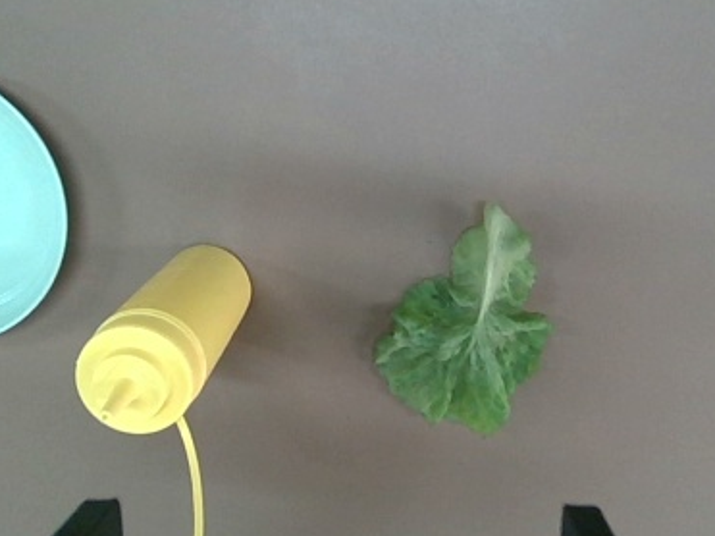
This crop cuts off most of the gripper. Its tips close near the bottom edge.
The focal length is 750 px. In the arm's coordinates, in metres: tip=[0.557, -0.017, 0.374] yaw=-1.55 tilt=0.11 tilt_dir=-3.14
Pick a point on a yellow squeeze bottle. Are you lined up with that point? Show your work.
Yellow squeeze bottle: at (147, 363)
Where the gripper would land: (377, 214)
Offset right in the image ≈ -0.114 m
Offset up in the image ≈ -0.043 m
Image right, in the arm's axes = (cos(yaw), sin(yaw)) = (cos(-1.55), sin(-1.55)) = (0.021, -1.000)
Image up, in the arm's axes = (-sin(yaw), cos(yaw)) = (1.000, 0.021)
Move = offset right × image right + offset up × image up = -0.114 × (0.021, -1.000) + (-0.043) × (1.000, 0.021) = (-0.045, 0.113) m
New position = tip + move = (0.557, -0.017) + (-0.045, 0.113) = (0.512, 0.096) m
Length of the move = √((-0.045)² + 0.113²) = 0.122 m
Lined up (within 0.02 m)? 0.122 ≥ 0.02, so no
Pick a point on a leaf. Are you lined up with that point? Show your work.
Leaf: at (463, 342)
Where the gripper would land: (377, 214)
Offset right in the image ≈ 0.060 m
Offset up in the image ≈ -0.092 m
Image right, in the arm's axes = (cos(yaw), sin(yaw)) = (cos(-1.55), sin(-1.55)) = (0.021, -1.000)
Image up, in the arm's axes = (-sin(yaw), cos(yaw)) = (1.000, 0.021)
Move = offset right × image right + offset up × image up = 0.060 × (0.021, -1.000) + (-0.092) × (1.000, 0.021) = (-0.091, -0.062) m
New position = tip + move = (0.557, -0.017) + (-0.091, -0.062) = (0.466, -0.079) m
Length of the move = √((-0.091)² + (-0.062)²) = 0.110 m
Lined up (within 0.02 m)? 0.110 ≥ 0.02, so no
